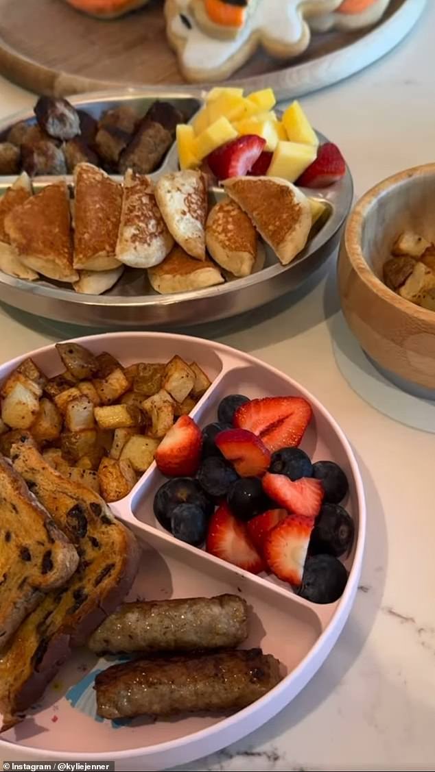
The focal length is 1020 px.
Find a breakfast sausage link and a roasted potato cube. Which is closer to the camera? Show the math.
Breakfast sausage link: pixel (186, 684), depth ≈ 41.7 cm
Roasted potato cube: pixel (115, 479), depth ≈ 48.5 cm
Depths: 41.7 < 48.5
Closer: breakfast sausage link
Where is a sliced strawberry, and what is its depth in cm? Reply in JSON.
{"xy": [275, 420], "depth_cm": 49.8}
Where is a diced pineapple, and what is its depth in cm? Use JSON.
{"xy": [291, 159], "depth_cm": 58.9}
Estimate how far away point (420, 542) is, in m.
0.483
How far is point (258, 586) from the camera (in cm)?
44.9
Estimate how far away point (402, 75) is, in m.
0.768
